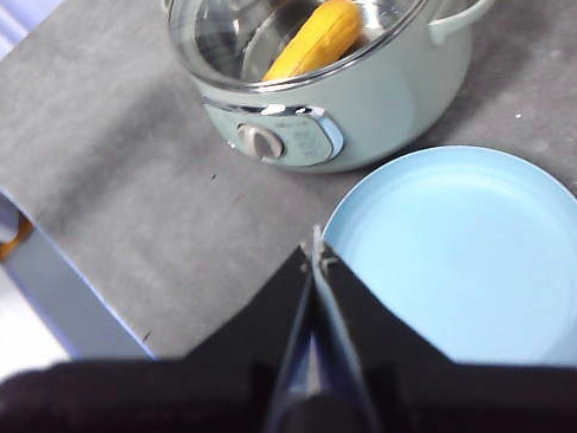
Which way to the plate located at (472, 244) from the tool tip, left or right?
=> Right
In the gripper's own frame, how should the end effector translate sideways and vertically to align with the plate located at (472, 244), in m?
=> Right 0.117 m, down 0.132 m
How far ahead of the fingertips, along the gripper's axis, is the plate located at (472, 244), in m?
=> 0.228 m
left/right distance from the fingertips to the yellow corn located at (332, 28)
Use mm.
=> Right 17 mm
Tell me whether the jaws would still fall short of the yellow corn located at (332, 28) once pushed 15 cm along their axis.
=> Yep
